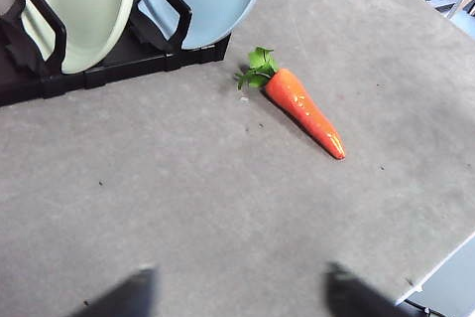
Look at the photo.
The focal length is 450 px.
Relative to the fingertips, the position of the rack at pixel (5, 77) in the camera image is higher.
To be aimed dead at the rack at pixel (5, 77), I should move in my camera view up.
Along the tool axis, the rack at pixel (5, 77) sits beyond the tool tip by 14.6 inches.
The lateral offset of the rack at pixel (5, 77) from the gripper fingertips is 9.6 inches to the left.
